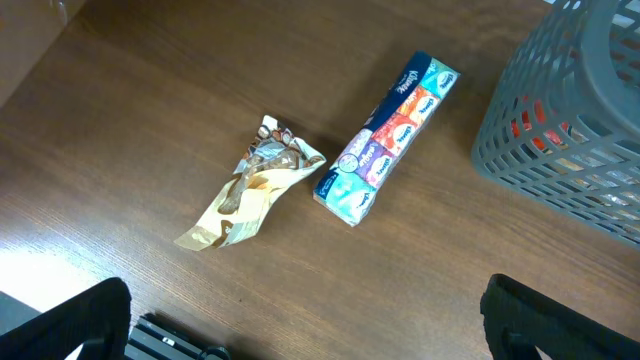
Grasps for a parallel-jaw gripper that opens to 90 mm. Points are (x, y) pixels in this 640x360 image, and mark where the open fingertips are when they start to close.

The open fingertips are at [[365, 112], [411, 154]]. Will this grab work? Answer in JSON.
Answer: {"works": true}

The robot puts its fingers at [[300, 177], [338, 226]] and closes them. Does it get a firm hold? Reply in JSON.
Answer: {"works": false, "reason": "slips"}

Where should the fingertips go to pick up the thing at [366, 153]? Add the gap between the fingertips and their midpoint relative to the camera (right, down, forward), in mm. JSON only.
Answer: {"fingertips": [[360, 119], [411, 154]], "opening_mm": 89, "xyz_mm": [93, -63, 470]}

